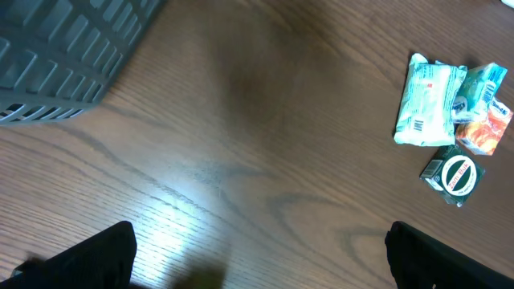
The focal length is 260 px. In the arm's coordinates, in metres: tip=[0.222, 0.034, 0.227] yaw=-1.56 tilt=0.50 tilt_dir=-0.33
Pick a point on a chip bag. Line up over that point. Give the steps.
Chip bag: at (426, 128)
Where the gripper would land: (225, 173)
Offset right in the image ≈ 0.262 m
Offset up in the image ≈ 0.059 m
Image right, in the arm's axes = (cos(yaw), sin(yaw)) = (cos(-1.56), sin(-1.56)) = (0.011, -1.000)
Image up, in the arm's axes = (-sin(yaw), cos(yaw)) = (1.000, 0.011)
Move = offset right × image right + offset up × image up = 0.262 × (0.011, -1.000) + 0.059 × (1.000, 0.011) = (0.062, -0.261) m
New position = tip + move = (0.222, 0.034) + (0.062, -0.261) = (0.284, -0.227) m
Length of the move = √(0.062² + (-0.261)²) = 0.268 m
Already lined up (within 0.02 m)? 0.268 ≥ 0.02, so no
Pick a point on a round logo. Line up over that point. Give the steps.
Round logo: at (459, 169)
Where the gripper would land: (225, 173)
Offset right in the image ≈ 0.319 m
Offset up in the image ≈ 0.004 m
Image right, in the arm's axes = (cos(yaw), sin(yaw)) = (cos(-1.56), sin(-1.56)) = (0.011, -1.000)
Image up, in the arm's axes = (-sin(yaw), cos(yaw)) = (1.000, 0.011)
Move = offset right × image right + offset up × image up = 0.319 × (0.011, -1.000) + 0.004 × (1.000, 0.011) = (0.008, -0.319) m
New position = tip + move = (0.222, 0.034) + (0.008, -0.319) = (0.230, -0.285) m
Length of the move = √(0.008² + (-0.319)²) = 0.319 m
Already lined up (within 0.02 m)? 0.319 ≥ 0.02, so no
